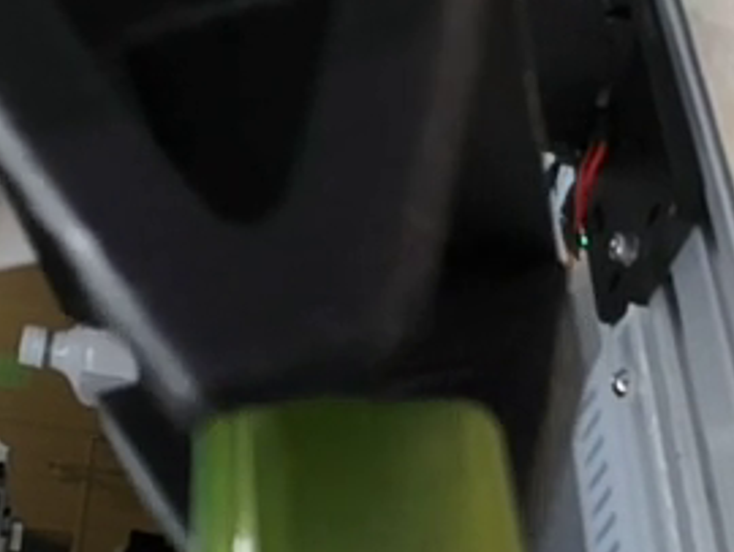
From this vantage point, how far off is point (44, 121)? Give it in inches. About 5 in
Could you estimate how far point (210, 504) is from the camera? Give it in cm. About 10 cm
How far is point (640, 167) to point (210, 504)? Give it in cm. About 39 cm
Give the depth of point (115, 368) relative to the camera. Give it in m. About 0.97 m
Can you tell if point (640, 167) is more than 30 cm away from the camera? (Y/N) Y
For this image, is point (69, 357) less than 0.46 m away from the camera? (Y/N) N
